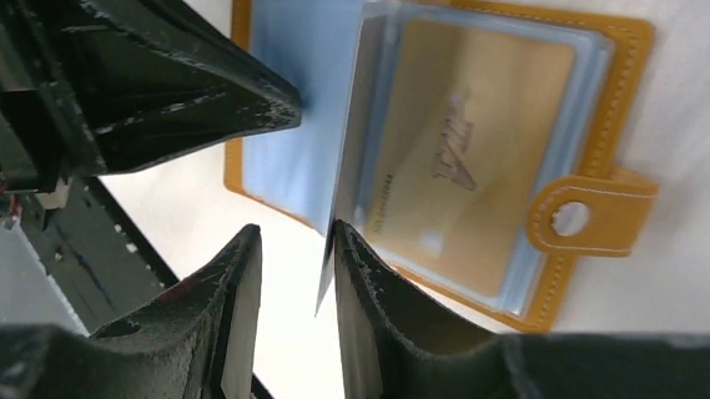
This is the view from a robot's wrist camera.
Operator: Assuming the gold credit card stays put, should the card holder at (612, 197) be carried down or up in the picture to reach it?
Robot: up
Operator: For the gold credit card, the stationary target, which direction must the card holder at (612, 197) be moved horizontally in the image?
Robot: left
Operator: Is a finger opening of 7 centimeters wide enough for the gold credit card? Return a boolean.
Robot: true
